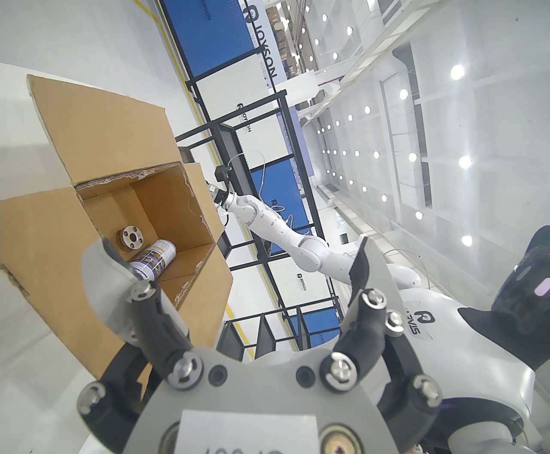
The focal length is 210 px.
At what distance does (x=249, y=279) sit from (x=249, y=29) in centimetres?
337.9

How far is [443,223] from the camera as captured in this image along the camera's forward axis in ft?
14.160

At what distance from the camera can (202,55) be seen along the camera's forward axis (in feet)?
8.745

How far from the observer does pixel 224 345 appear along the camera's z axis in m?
1.627

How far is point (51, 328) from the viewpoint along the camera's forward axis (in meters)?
0.149

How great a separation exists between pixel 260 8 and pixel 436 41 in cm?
314.7

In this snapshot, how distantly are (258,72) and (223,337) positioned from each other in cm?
313.6

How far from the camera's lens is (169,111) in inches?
85.31

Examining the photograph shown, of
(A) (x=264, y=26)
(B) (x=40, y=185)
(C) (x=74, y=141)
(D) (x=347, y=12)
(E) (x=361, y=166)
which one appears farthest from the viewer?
(E) (x=361, y=166)

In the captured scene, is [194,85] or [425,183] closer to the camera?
[194,85]

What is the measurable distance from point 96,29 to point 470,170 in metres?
5.517

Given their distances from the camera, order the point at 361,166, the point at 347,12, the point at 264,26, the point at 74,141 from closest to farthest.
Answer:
the point at 74,141, the point at 264,26, the point at 347,12, the point at 361,166

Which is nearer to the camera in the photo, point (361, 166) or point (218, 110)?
point (218, 110)

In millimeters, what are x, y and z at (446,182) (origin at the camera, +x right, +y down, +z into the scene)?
(3741, -982, 3990)

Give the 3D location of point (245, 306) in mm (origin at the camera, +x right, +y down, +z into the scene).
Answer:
(-230, 1018, 2752)

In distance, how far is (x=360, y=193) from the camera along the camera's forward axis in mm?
6319

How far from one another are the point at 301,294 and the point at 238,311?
1.456 m

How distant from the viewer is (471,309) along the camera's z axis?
393mm

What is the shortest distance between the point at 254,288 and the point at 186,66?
3.325 m

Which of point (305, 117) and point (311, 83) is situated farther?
point (305, 117)

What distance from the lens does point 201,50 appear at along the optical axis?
2644 mm

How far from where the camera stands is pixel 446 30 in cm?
294.6

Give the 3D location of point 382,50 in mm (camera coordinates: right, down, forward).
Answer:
(2408, -3626, 3852)
